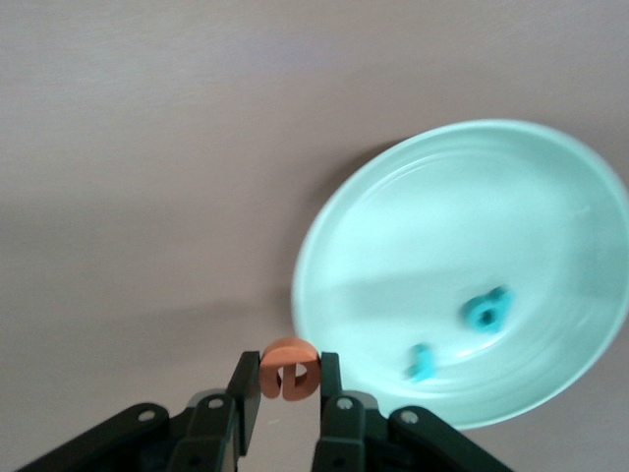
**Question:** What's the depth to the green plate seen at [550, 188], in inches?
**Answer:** 8.6in

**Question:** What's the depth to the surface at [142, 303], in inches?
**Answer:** 9.9in

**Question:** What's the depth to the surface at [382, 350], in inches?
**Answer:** 10.1in

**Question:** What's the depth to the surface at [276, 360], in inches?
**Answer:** 5.9in

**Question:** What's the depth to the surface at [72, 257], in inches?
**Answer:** 9.5in

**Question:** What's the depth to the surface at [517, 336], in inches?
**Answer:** 10.0in

